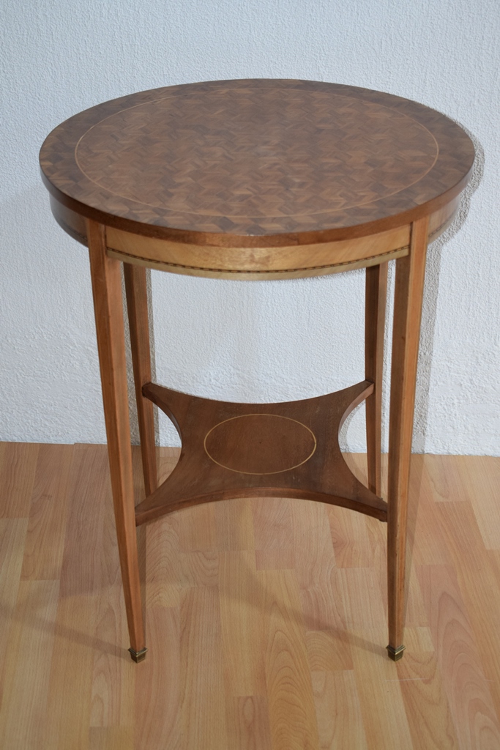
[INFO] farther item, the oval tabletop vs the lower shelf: lower shelf
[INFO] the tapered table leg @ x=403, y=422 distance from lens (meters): 1.9
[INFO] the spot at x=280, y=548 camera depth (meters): 2.3
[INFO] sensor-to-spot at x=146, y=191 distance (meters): 1.7
